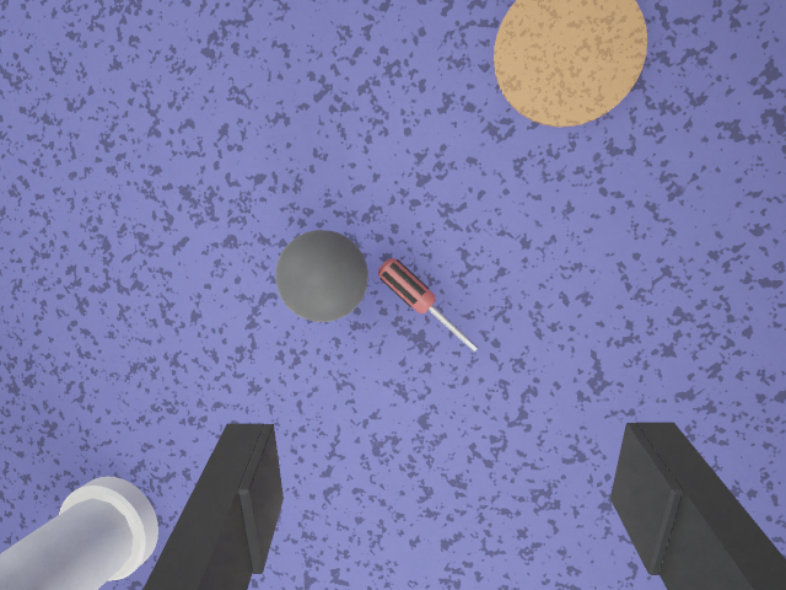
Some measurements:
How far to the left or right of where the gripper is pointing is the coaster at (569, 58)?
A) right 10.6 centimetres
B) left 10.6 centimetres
A) right 10.6 centimetres
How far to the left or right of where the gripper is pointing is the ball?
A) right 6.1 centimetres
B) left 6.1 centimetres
B) left 6.1 centimetres
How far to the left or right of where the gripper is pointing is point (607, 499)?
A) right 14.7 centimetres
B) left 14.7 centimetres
A) right 14.7 centimetres
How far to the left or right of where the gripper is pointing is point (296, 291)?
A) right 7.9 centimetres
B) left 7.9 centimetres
B) left 7.9 centimetres
